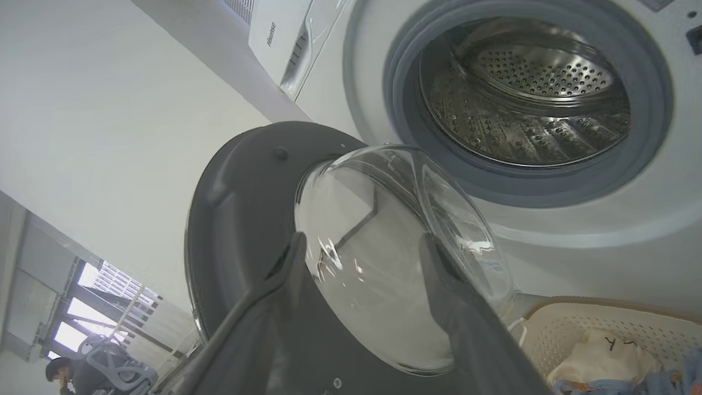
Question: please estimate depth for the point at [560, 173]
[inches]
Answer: 15.4 inches

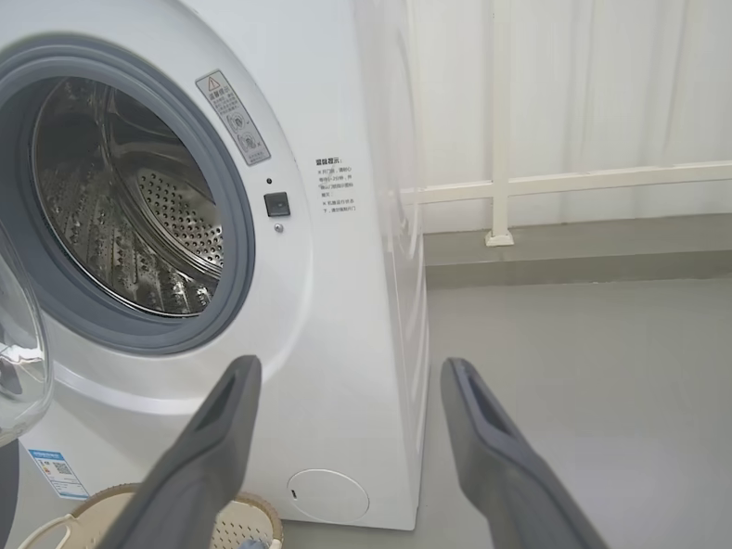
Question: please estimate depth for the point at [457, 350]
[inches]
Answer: 36.8 inches

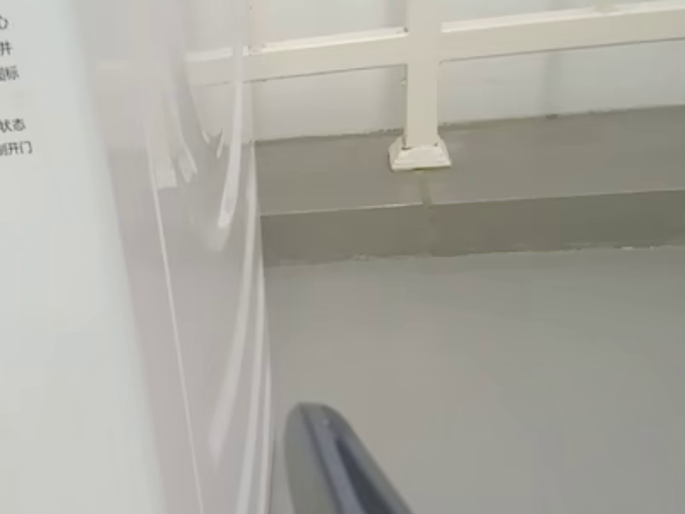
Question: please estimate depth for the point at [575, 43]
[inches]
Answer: 39.9 inches

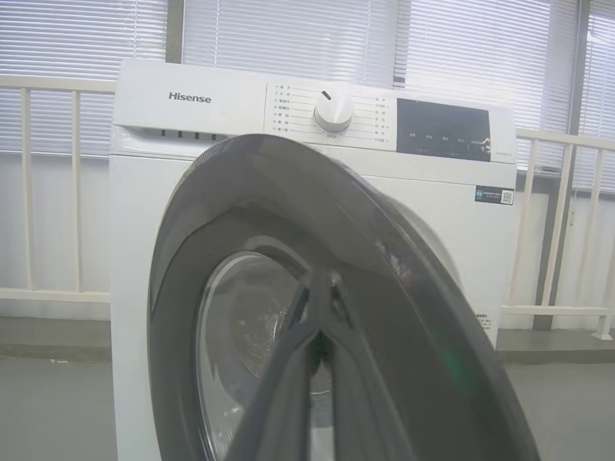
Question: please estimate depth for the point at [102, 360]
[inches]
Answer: 46.1 inches

